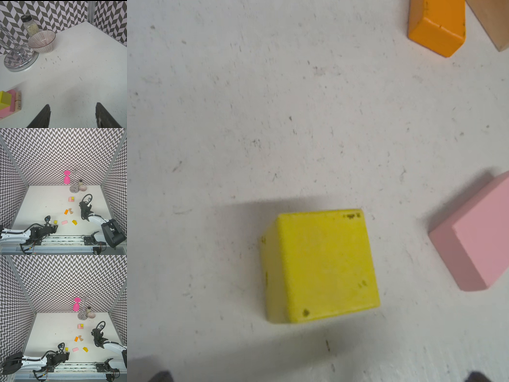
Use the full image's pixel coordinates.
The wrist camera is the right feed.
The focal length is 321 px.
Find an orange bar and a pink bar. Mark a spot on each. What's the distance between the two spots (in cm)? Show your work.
Orange bar: pixel (437, 0), depth: about 17.5 cm
Pink bar: pixel (489, 228), depth: about 14.2 cm
Difference across the image: about 11.3 cm
Depth difference = 17.5 - 14.2 = 3.3 cm
Total distance = sqrt(difference across the image^2 + depth difference^2) = sqrt(11.3^2 + 3.3^2) = 11.8 cm
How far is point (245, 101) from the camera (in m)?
0.133
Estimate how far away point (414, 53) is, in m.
0.179
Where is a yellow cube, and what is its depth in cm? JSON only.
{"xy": [322, 264], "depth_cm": 9.6}
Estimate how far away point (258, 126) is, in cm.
13.1
